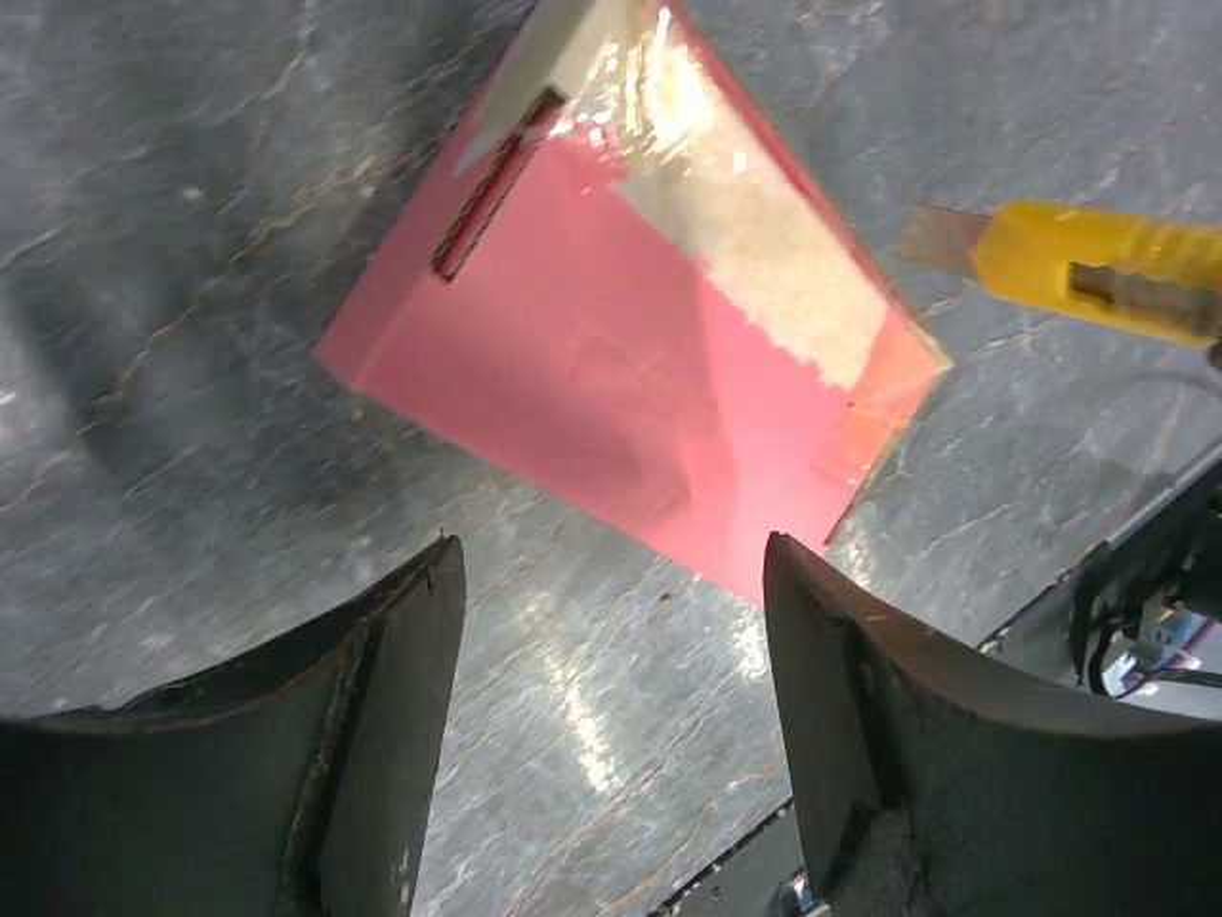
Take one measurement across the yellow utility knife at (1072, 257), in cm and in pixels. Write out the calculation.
True size ≈ 1.9 cm
Edge pixels: (1057, 312), (1086, 209)
Size in the image = √((1086 - 1057)² + (312 - 209)²) = 107 px
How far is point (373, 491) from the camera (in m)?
0.15
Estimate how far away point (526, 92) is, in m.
0.12
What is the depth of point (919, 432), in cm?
24.6
